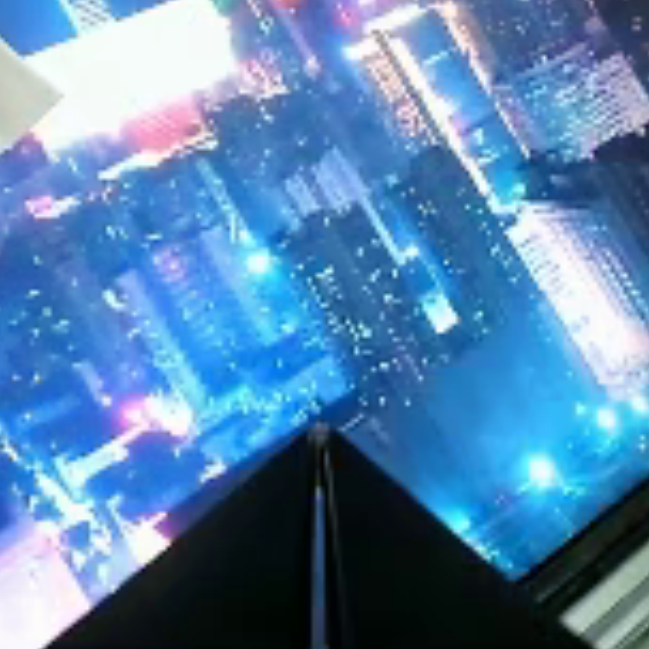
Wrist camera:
point x=497, y=403 range from camera	592 millimetres
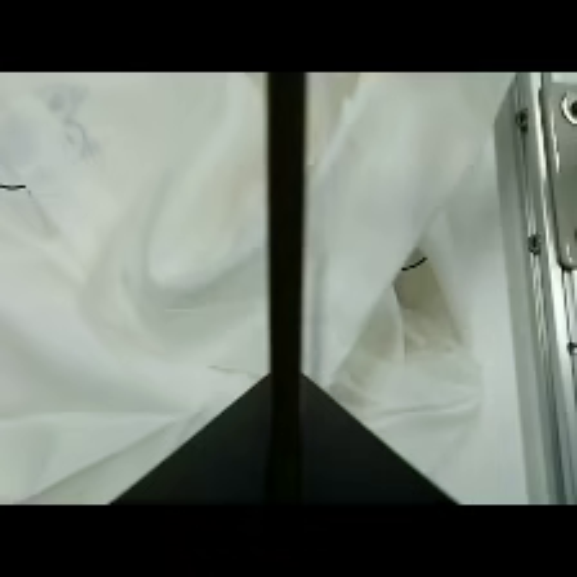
point x=34, y=410 range from camera	237 millimetres
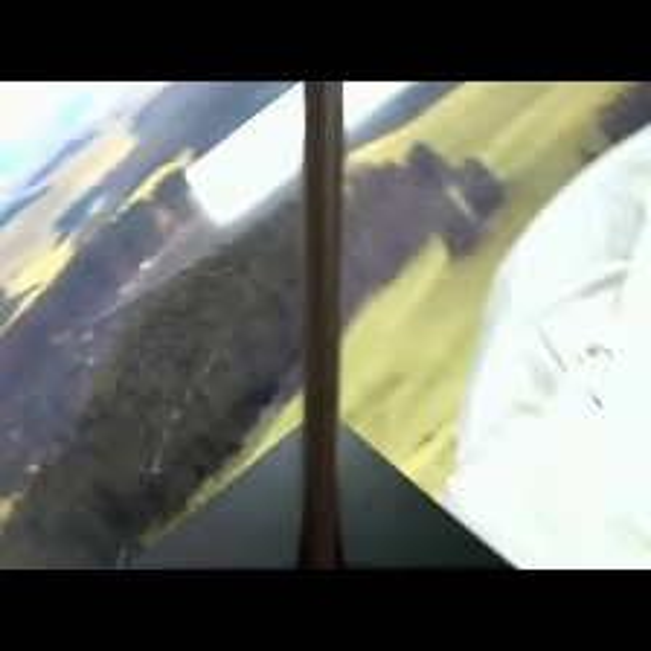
point x=419, y=155 range from camera	542 millimetres
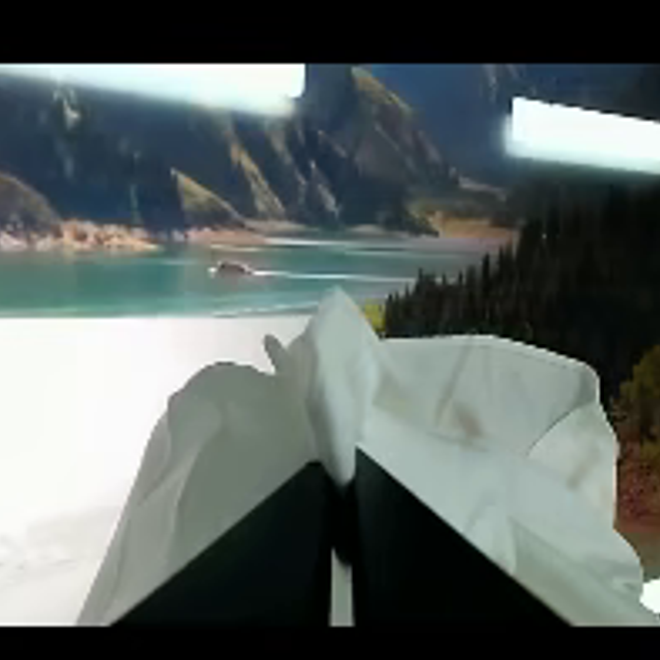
point x=517, y=236 range from camera	604 millimetres
